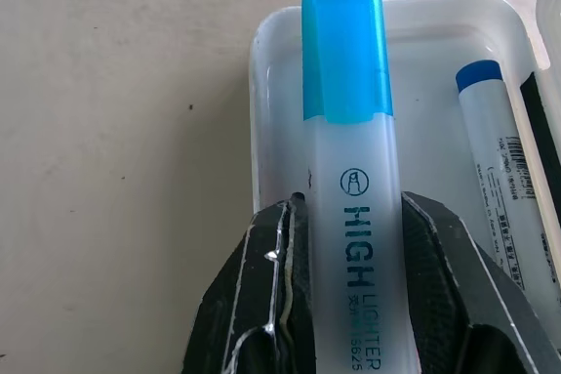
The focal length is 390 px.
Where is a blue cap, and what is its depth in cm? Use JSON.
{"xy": [479, 74], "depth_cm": 11.9}
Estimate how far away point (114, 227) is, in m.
0.12
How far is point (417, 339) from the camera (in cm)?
7.9
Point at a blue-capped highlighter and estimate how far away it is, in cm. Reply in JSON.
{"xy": [342, 81], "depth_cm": 9.3}
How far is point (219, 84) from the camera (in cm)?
13.5
